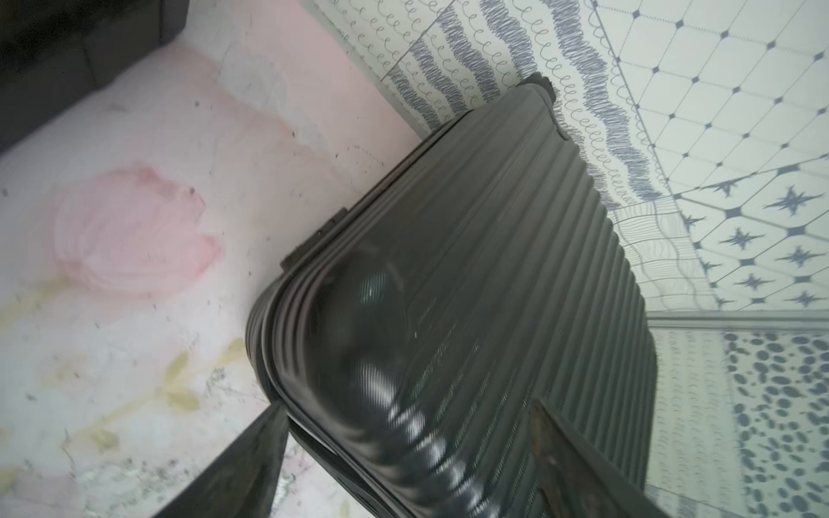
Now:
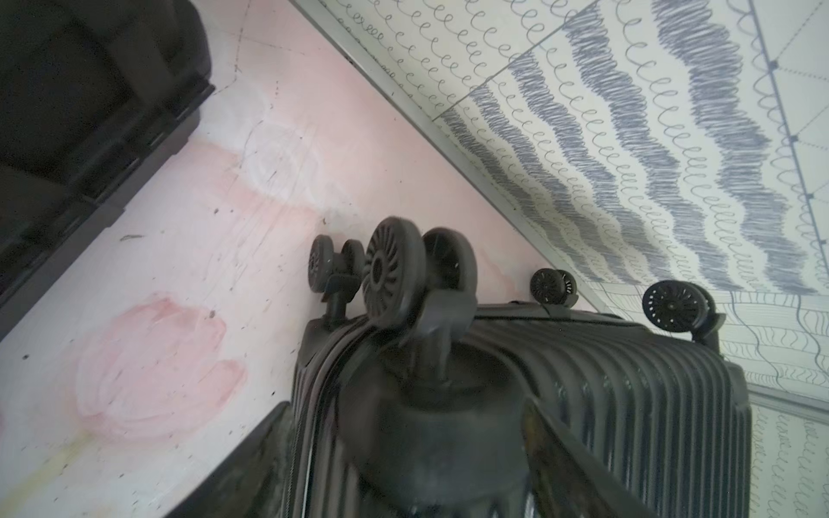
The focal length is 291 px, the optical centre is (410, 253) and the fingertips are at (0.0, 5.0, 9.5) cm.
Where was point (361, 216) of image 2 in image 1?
[325, 137]
